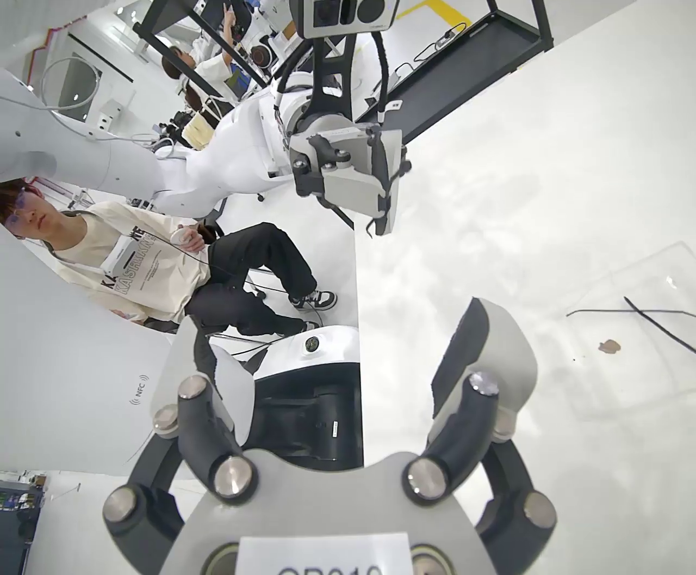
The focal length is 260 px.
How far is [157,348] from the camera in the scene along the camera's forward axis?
377 millimetres

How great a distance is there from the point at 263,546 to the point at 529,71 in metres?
0.549

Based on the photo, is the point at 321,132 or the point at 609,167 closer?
the point at 321,132

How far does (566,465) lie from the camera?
7.09 inches

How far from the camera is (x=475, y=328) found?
0.086 metres

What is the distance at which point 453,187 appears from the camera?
1.171ft

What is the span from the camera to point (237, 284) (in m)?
1.012

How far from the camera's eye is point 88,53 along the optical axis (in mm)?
2904

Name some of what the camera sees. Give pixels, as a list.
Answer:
- tie (384,205)

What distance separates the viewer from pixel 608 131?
0.249 m

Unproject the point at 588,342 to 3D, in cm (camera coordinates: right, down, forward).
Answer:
(20.5, 4.9, 20.2)

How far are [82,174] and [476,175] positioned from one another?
1.672 feet

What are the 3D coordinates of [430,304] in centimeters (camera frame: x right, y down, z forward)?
(10.7, 2.7, 31.0)

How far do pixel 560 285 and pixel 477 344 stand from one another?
0.222 meters

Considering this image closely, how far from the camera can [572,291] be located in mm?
223

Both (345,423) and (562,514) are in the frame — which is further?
(345,423)

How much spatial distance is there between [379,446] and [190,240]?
1020mm
